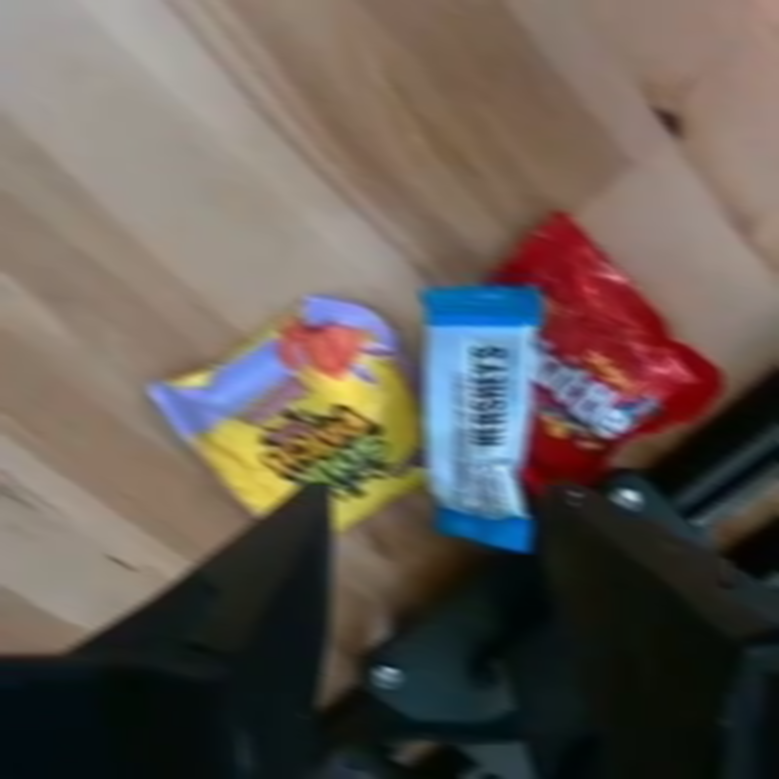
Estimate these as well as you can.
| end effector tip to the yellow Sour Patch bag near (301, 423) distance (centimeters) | 11.4 |
